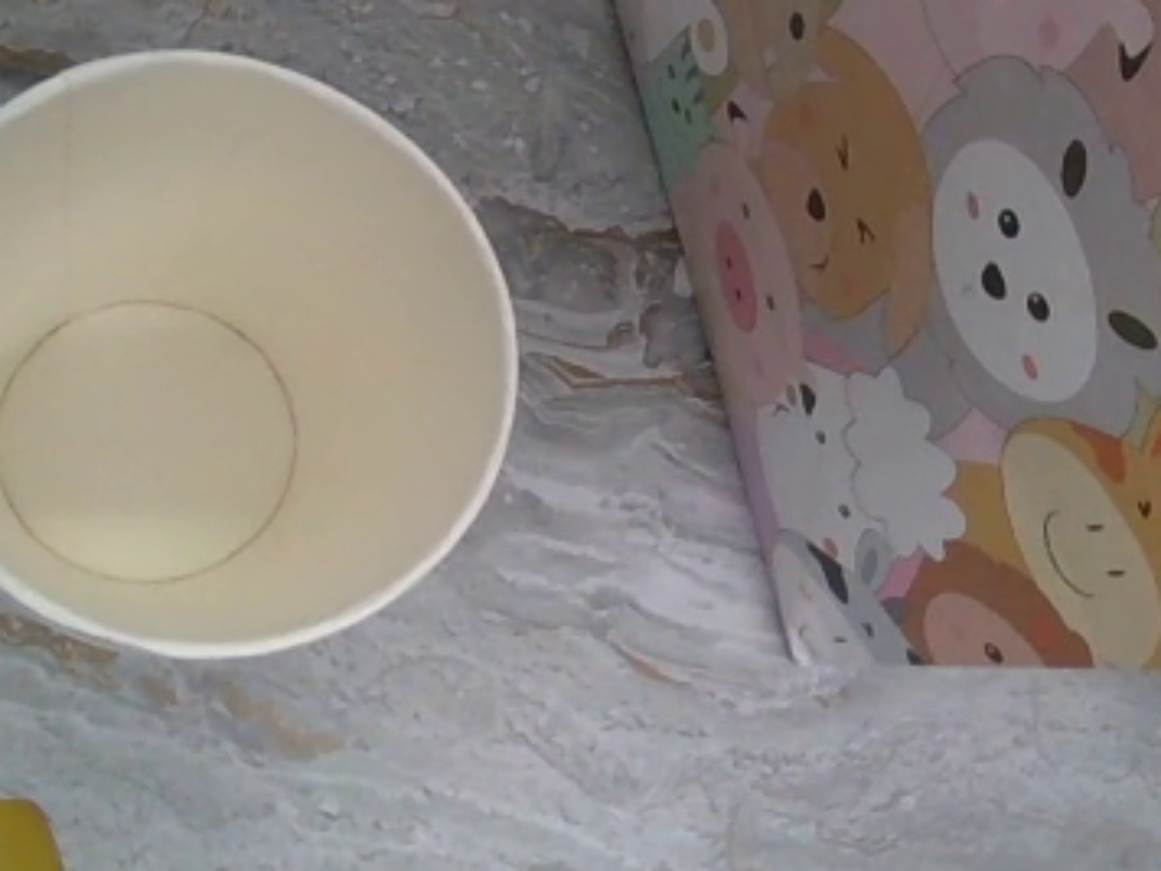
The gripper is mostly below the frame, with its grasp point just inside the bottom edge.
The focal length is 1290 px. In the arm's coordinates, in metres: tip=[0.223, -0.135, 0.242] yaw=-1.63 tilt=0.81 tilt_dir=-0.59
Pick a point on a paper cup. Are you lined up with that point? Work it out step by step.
Paper cup: pixel (197, 314)
Spot straight below the gripper: (218, 742)
Gap right in the picture: about -0.015 m
Gap up in the picture: about 0.092 m
Picture right, in the arm's axes = (cos(yaw), sin(yaw)) = (cos(-1.63), sin(-1.63)) = (-0.059, -0.998)
Picture up, in the arm's axes = (-sin(yaw), cos(yaw)) = (0.998, -0.059)
Move = gap right * picture right + gap up * picture up = -0.015 * (-0.059, -0.998) + 0.092 * (0.998, -0.059) = (0.093, 0.010) m
New position = tip + move = (0.223, -0.135) + (0.093, 0.010) = (0.316, -0.125) m
Length of the move = sqrt(0.093^2 + 0.010^2) = 0.094 m
Lined up (within 0.02 m)? 0.094 >= 0.02, so no
